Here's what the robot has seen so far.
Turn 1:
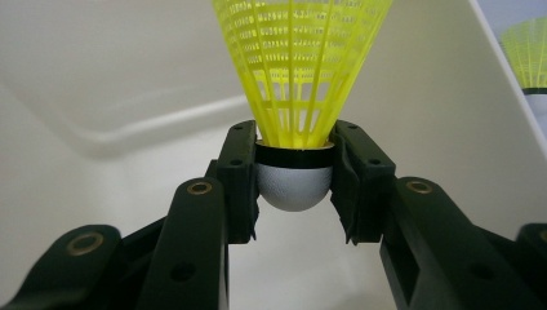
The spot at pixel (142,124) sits 20 cm from the camera.
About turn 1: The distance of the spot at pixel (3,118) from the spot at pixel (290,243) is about 22 cm.
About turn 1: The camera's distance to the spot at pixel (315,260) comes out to 21 cm.
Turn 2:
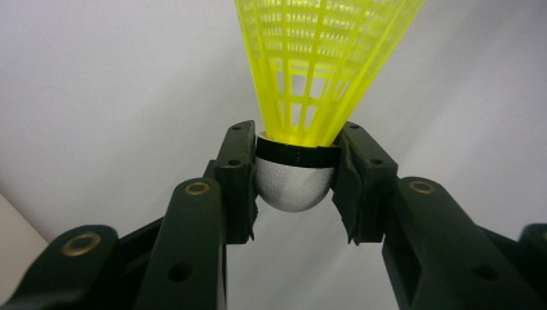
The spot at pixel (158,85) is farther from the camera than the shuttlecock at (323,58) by 9 cm.
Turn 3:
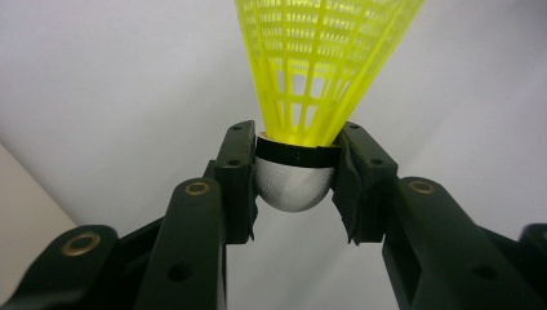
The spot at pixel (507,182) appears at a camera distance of 18 cm.
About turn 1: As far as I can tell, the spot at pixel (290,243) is 21 cm from the camera.
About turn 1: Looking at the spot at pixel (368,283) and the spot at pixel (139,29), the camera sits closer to the spot at pixel (139,29).
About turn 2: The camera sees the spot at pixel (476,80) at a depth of 17 cm.
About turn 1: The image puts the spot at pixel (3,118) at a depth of 19 cm.
